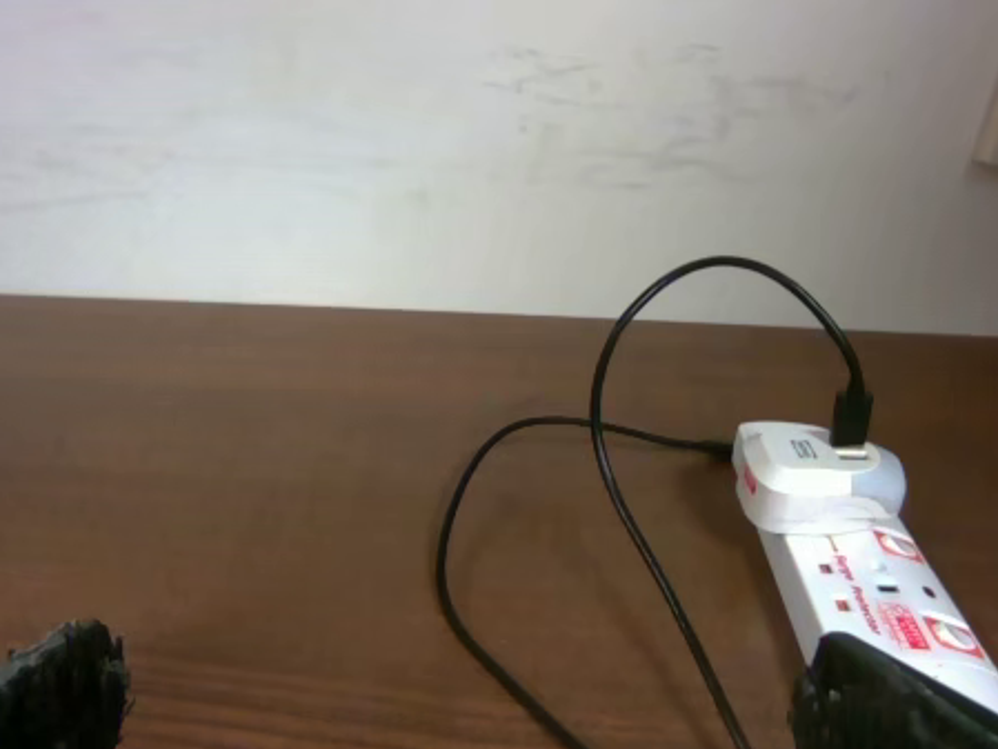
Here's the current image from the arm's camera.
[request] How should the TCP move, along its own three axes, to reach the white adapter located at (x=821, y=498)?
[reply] 16.1 cm right, then 10.7 cm down, then 21.0 cm forward
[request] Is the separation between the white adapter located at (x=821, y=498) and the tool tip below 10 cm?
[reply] no
